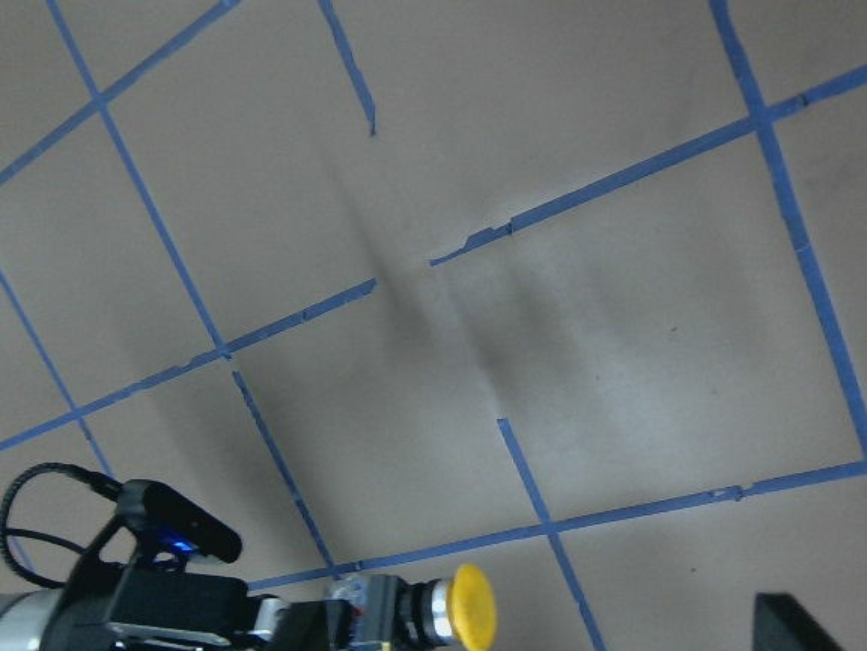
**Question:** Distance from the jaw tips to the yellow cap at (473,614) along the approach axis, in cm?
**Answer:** around 18.6 cm

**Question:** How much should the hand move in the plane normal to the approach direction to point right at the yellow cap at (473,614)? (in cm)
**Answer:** 1.8 cm left, then 8.7 cm down

